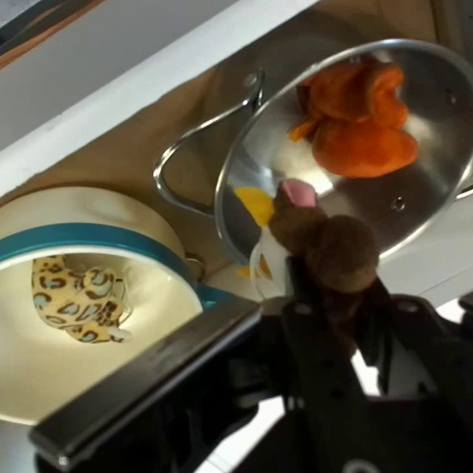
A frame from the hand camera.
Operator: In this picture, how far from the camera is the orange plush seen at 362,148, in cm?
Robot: 21.5 cm.
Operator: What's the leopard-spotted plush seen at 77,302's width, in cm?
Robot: 5.3 cm.
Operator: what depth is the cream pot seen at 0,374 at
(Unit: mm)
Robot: 249 mm.
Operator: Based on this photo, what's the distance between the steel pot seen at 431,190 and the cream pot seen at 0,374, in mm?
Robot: 240 mm.
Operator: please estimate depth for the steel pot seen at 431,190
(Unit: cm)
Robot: 24.3 cm.
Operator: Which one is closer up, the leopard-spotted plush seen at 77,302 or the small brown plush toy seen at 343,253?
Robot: The small brown plush toy.
